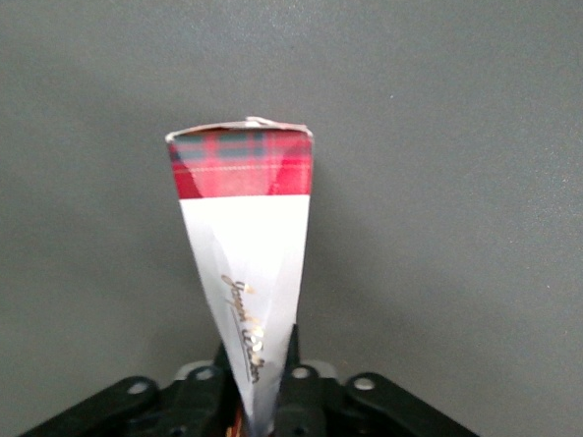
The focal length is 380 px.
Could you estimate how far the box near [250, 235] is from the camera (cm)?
10.5 centimeters.
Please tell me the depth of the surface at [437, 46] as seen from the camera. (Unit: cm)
19.3 centimeters.
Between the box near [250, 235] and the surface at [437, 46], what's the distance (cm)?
15.3 centimeters.
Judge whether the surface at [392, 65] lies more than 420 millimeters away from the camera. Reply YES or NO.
NO.
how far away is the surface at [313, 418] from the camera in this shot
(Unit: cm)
8.9 centimeters.
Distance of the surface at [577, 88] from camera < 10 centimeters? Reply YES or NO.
NO.
